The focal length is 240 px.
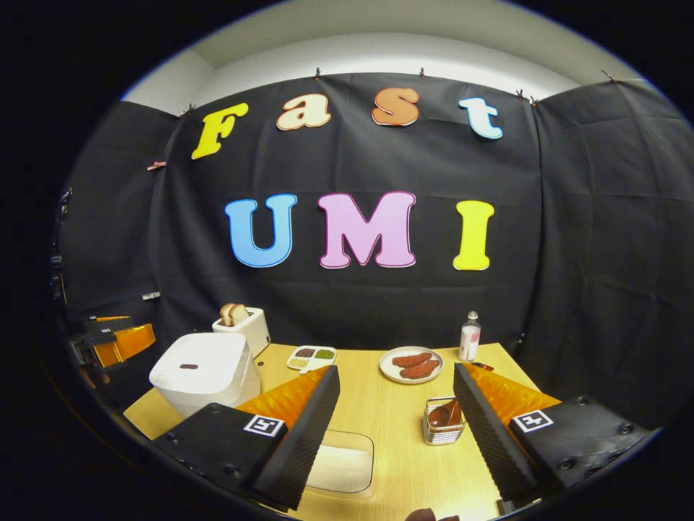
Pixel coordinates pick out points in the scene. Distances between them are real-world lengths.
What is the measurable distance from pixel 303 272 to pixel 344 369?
44.4cm

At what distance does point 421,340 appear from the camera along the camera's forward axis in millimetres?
874

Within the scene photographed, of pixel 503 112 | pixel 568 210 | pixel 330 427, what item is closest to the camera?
pixel 330 427

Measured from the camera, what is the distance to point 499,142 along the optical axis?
77.5 centimetres

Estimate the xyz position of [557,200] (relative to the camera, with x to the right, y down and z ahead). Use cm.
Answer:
(90.0, -32.1, 66.7)

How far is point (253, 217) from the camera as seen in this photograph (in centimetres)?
87.5

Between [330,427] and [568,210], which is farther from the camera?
[568,210]

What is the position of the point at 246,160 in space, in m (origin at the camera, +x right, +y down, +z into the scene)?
(-0.448, -0.473, 0.836)

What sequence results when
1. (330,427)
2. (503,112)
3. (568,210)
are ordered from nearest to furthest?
(330,427)
(568,210)
(503,112)

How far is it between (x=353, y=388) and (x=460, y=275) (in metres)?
0.620

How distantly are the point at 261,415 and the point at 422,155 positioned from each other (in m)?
0.988

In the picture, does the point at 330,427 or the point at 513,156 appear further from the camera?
the point at 513,156

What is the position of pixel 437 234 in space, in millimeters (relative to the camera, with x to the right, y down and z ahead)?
(342, -117, 831)

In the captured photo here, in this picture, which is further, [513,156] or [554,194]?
[513,156]

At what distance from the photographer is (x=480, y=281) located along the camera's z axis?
0.827 meters

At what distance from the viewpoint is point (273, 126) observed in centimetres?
82.8

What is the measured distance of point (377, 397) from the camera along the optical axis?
51.7 cm

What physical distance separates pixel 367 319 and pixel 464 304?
40.4 cm

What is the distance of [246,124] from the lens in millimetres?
810

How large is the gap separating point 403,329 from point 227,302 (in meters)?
0.758

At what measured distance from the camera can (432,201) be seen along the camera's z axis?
823 mm

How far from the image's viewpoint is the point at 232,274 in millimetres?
890

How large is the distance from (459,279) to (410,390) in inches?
20.77
